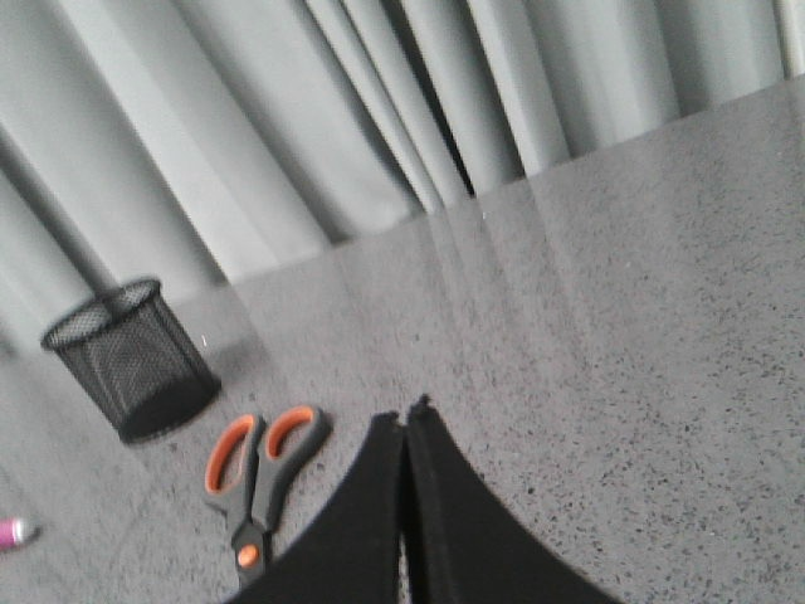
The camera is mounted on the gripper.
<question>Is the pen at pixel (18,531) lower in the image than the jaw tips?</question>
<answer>Yes.</answer>
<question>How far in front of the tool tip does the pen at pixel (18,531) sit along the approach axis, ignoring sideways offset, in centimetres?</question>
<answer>23.2</answer>
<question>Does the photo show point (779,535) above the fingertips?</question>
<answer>No.</answer>
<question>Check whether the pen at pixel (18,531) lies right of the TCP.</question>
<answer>No.</answer>
